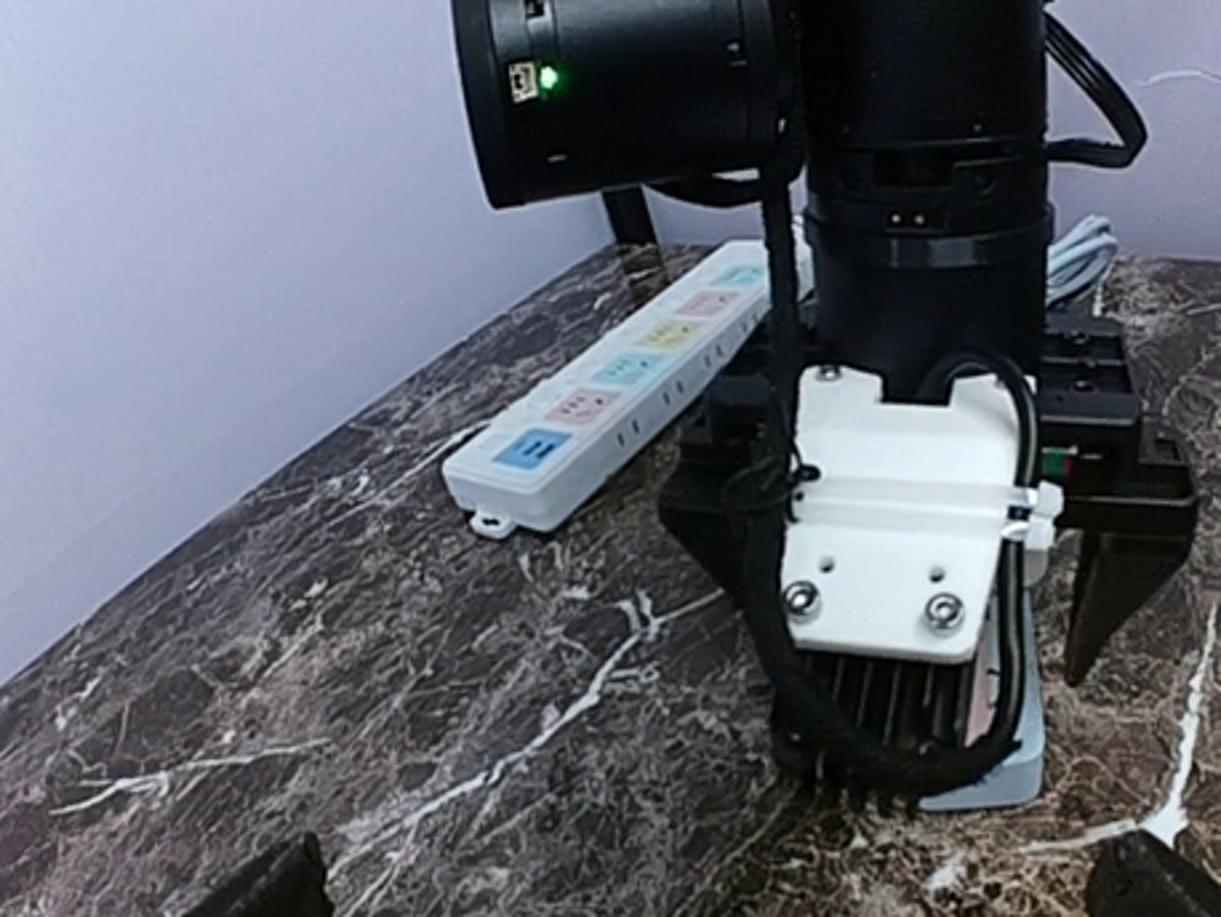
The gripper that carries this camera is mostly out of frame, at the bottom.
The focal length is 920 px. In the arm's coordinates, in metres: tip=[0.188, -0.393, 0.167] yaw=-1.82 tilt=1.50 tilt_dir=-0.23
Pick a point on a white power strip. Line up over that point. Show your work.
White power strip: at (566, 441)
Spot straight below the gripper: below the picture
Error right in the picture ≈ -0.107 m
Error up in the picture ≈ 0.355 m
Picture right, in the arm's axes = (cos(yaw), sin(yaw)) = (cos(-1.82), sin(-1.82)) = (-0.247, -0.969)
Picture up, in the arm's axes = (-sin(yaw), cos(yaw)) = (0.969, -0.247)
Move = error right * picture right + error up * picture up = -0.107 * (-0.247, -0.969) + 0.355 * (0.969, -0.247) = (0.370, 0.016) m
New position = tip + move = (0.188, -0.393) + (0.370, 0.016) = (0.558, -0.377) m
Length of the move = sqrt(0.370^2 + 0.016^2) = 0.370 m
Lined up to begin with (within 0.02 m)? 0.370 >= 0.02, so no
